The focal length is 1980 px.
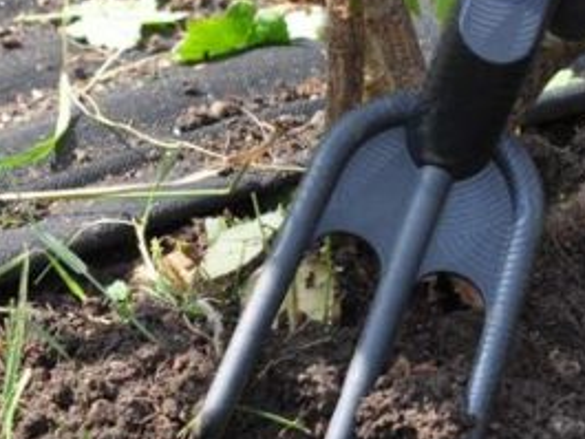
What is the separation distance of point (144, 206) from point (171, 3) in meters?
0.67

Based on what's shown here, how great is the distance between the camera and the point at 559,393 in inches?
76.7

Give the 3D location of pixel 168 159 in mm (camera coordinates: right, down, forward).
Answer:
(-140, -68, 2253)

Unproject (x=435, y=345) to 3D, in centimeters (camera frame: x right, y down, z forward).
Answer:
(14, 13, 200)

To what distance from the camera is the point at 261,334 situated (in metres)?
1.89

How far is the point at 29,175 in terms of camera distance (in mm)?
2370

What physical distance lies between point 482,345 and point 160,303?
1.22ft

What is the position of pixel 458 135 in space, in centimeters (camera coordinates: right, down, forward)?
(16, -8, 196)

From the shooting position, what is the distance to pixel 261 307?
1896 mm

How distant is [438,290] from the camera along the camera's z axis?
2.06 metres

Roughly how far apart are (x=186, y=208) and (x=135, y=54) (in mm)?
519

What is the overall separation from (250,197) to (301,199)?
0.95 ft

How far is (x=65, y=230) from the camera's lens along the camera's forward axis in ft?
7.14

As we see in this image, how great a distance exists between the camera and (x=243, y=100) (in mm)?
2526

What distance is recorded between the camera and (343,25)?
6.67 ft

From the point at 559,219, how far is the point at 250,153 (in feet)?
1.19

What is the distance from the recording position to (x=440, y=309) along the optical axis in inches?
80.9

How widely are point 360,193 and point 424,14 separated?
30.1 inches
